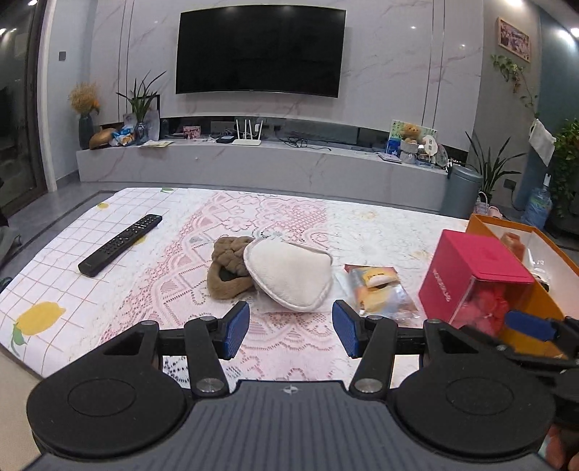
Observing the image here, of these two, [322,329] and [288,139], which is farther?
[288,139]

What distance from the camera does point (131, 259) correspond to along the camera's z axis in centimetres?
41.1

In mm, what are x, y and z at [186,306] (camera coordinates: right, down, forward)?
(-138, 84, 337)

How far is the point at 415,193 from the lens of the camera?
175.9 centimetres

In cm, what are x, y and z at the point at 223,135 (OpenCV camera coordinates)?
(-49.5, -79.5, 184.4)

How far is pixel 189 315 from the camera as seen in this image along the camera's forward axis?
325 millimetres

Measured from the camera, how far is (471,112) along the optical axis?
1598mm

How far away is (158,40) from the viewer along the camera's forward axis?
1453 millimetres

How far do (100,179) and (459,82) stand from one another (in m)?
2.997

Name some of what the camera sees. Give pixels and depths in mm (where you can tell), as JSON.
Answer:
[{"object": "orange box", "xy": [543, 301]}, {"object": "red-lidded clear box", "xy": [478, 279]}, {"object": "snack packet", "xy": [378, 290], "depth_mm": 339}, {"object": "black remote", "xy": [121, 245], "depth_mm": 428}, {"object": "lace tablecloth", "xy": [290, 225]}]

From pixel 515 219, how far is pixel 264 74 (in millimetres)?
2517

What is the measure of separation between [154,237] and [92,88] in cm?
223.1

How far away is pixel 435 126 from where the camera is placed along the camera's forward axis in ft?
5.613

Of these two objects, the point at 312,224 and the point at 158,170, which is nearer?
the point at 312,224

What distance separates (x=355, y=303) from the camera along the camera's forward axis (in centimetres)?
35.6

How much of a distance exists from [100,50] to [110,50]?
0.413ft

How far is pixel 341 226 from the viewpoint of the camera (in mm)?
565
